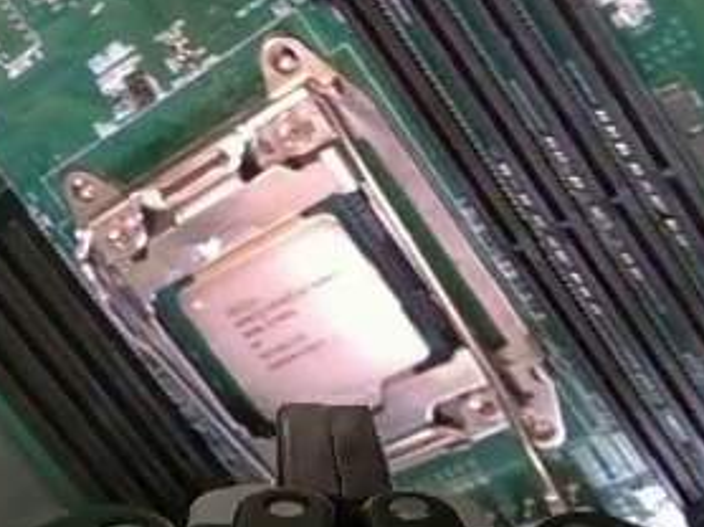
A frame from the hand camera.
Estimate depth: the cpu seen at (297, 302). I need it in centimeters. 20.9 cm
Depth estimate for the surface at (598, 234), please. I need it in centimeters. 19.6 cm
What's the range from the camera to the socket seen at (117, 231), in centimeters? 21.2 cm
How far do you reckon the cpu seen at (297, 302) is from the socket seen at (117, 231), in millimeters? 42 mm
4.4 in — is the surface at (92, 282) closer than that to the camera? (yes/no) no
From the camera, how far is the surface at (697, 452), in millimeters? 213 mm
